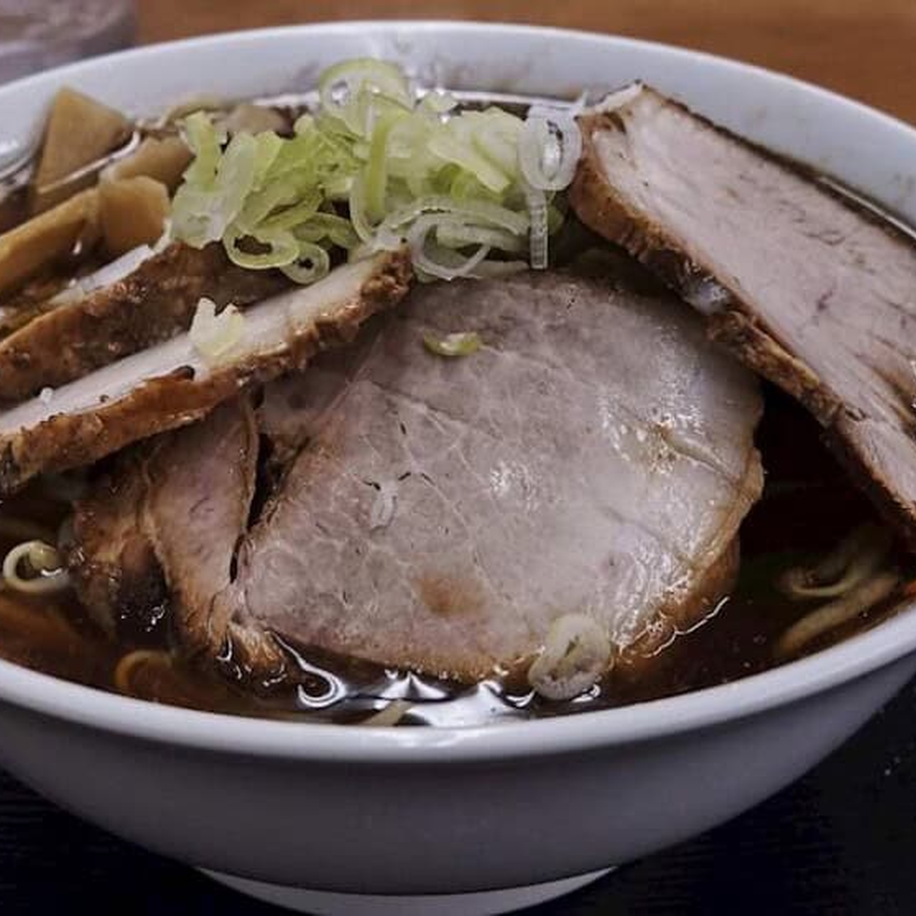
(1) depth of the bowl rim
Give it in m. Round it. Reply in plain English.
Solution: Judging by eye, the bowl rim is 0.25 metres from the camera.
(2) I want to know how far the sliced chashu pork at x=467, y=485 is from the bowl rim at x=333, y=735. Give it in m. Round it. Reply in plain English.
Solution: The real-world distance between the sliced chashu pork at x=467, y=485 and the bowl rim at x=333, y=735 is approximately 0.07 metres.
(3) I'm curious how long the sliced chashu pork at x=467, y=485 is. Give it in m. Round it. Reply in plain English.
Solution: The length of the sliced chashu pork at x=467, y=485 is about 0.10 metres.
